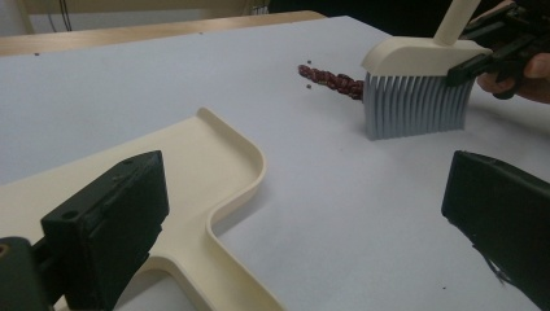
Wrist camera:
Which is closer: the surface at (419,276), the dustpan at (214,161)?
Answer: The surface at (419,276).
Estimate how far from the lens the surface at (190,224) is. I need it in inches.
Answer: Around 6.9 inches.
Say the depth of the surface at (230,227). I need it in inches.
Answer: Around 7.2 inches.
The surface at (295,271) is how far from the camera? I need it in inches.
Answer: Around 6.6 inches.
